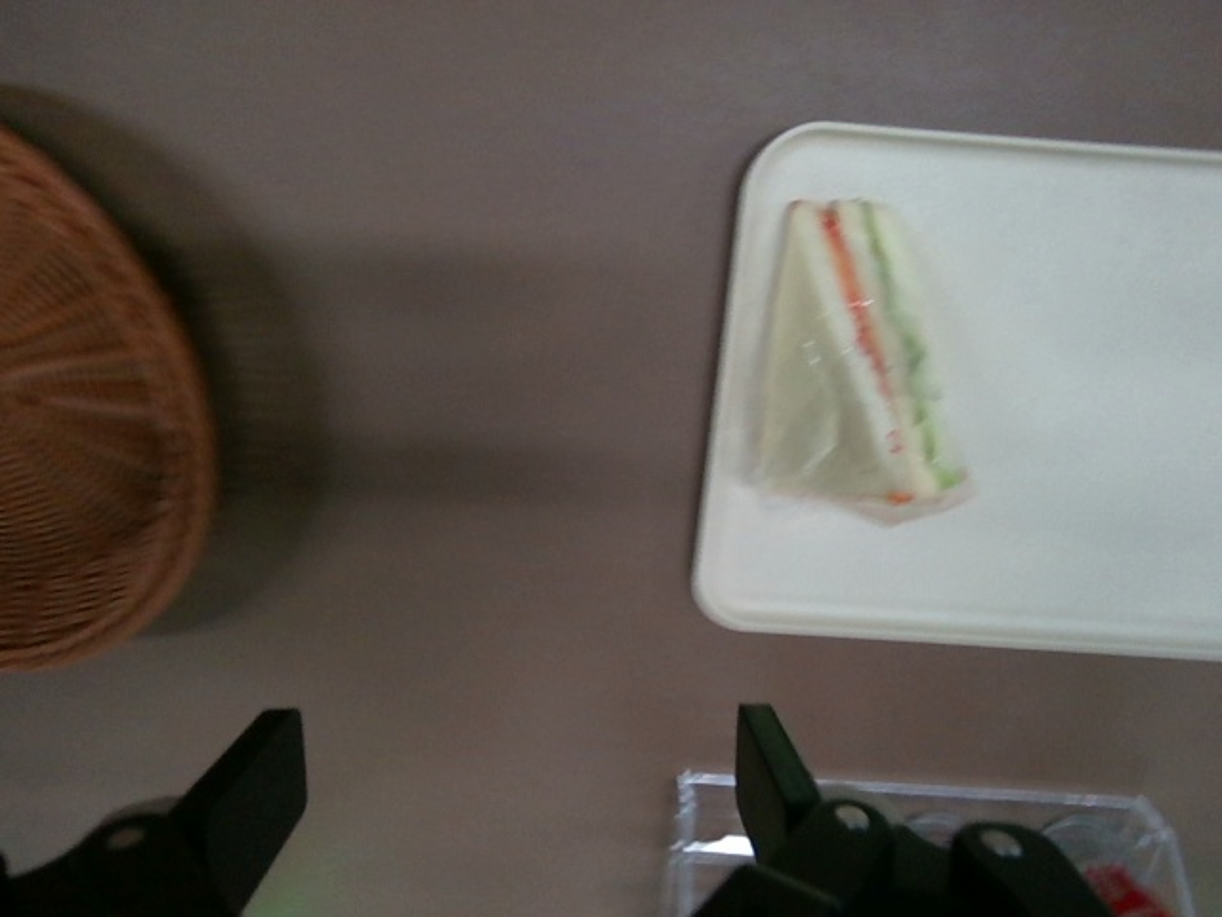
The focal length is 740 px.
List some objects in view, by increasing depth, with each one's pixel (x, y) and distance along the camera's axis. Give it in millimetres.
- wrapped sandwich: [850, 407], 353 mm
- white tray: [1075, 333], 372 mm
- brown wicker basket: [107, 455], 386 mm
- clear plastic container: [1129, 833], 491 mm

